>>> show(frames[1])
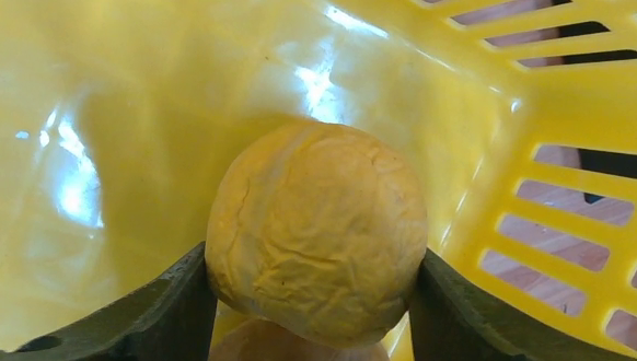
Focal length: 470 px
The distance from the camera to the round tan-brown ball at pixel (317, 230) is 110 mm.
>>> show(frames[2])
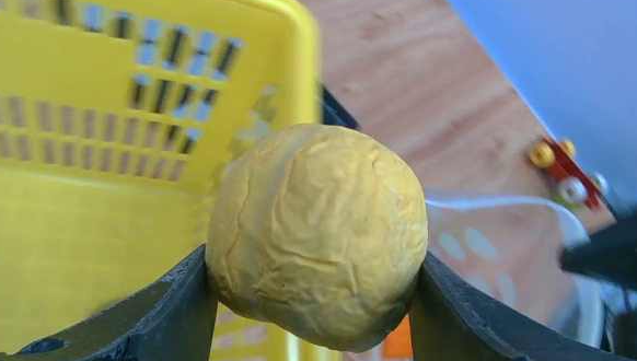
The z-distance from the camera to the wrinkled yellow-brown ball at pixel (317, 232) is 105 mm.
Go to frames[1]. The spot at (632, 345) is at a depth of 228 mm.
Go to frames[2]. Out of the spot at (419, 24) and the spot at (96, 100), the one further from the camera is the spot at (419, 24).
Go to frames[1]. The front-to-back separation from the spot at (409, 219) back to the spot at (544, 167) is 44 mm.
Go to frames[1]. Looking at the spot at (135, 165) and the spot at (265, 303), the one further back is the spot at (135, 165).
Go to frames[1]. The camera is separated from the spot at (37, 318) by 142 mm.
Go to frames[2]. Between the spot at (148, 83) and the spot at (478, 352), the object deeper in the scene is the spot at (148, 83).
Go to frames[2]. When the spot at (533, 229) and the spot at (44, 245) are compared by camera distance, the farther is the spot at (533, 229).
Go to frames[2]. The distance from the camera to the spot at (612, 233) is 252 mm.
